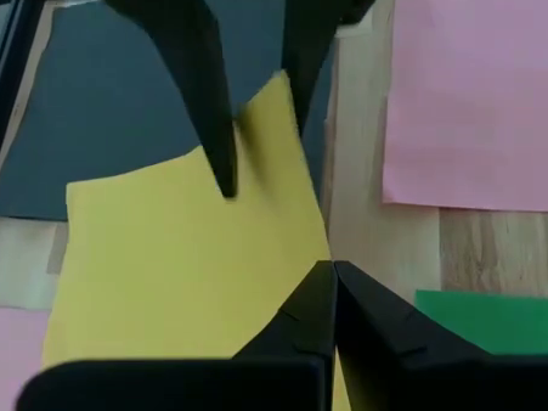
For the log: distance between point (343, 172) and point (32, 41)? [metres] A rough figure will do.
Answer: 0.38 m
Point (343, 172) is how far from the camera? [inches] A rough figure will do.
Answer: 11 in
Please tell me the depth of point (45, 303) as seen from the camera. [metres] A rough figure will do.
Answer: 0.33 m
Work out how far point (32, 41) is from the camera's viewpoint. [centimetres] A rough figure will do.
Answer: 44 cm
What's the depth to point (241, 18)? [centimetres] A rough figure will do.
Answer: 34 cm
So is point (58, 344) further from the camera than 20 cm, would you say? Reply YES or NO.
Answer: YES
